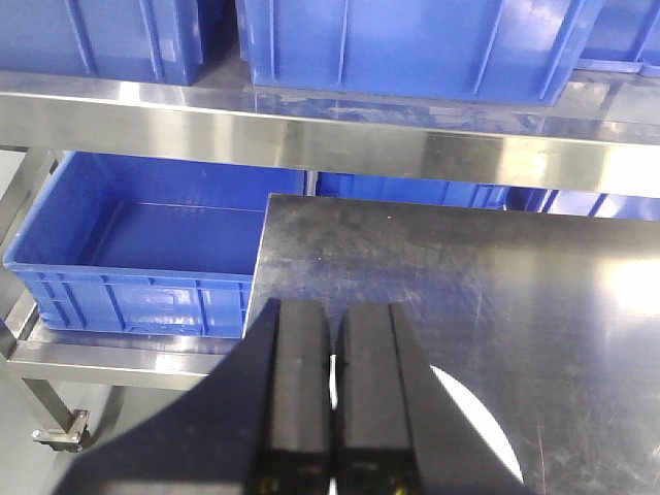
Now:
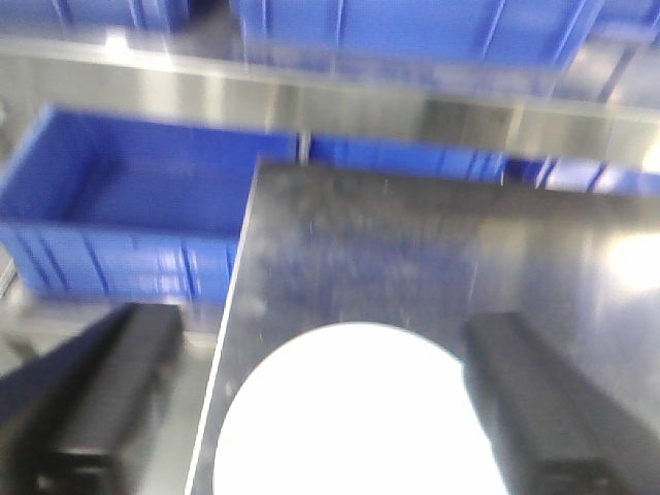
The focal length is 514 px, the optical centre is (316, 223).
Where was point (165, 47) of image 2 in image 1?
[181, 93]
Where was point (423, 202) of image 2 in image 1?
[425, 232]
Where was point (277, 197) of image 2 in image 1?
[286, 230]
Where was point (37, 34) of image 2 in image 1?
[63, 88]
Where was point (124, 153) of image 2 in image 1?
[139, 193]
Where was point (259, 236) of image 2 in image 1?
[269, 268]
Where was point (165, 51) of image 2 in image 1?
[181, 95]
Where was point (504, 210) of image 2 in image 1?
[504, 238]
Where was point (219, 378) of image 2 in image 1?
hidden
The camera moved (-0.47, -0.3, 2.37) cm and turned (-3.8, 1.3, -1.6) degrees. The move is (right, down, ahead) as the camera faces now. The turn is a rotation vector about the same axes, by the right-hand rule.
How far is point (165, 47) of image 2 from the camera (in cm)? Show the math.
Same point in image 1: (181, 93)
Lens distortion: small
Without the rotation = (181, 93) rotated by (3.8, -1.3, 1.6) degrees = (170, 51)
Shift in x = 170 - 165 = 5 px, too small to triangulate
Depth ~ 43.5 cm
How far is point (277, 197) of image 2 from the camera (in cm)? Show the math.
Same point in image 1: (286, 230)
Lens distortion: small
Without the rotation = (286, 230) rotated by (3.8, -1.3, 1.6) degrees = (275, 195)
Shift in x = 275 - 277 = -2 px, too small to triangulate
Depth ~ 47.4 cm
